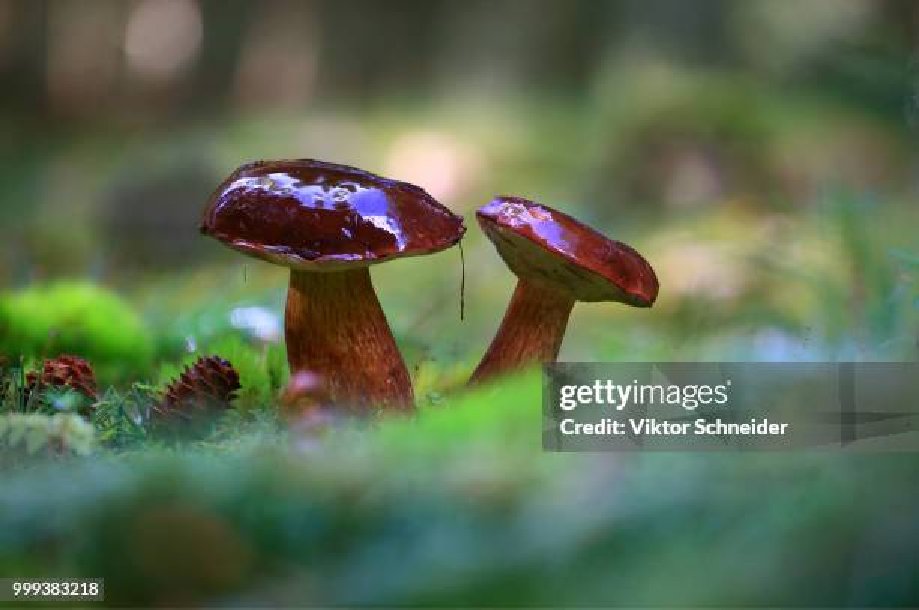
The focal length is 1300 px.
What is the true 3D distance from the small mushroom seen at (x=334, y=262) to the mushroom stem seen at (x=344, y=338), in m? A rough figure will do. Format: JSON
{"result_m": 0.05}
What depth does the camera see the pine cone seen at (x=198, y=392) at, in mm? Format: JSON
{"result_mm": 406}
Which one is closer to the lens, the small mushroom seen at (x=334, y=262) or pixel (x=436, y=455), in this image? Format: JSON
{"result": "pixel (x=436, y=455)"}
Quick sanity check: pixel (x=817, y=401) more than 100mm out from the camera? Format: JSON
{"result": true}
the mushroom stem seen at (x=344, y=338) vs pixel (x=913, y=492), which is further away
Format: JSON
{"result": "mushroom stem seen at (x=344, y=338)"}
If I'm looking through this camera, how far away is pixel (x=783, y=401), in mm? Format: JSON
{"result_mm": 287}
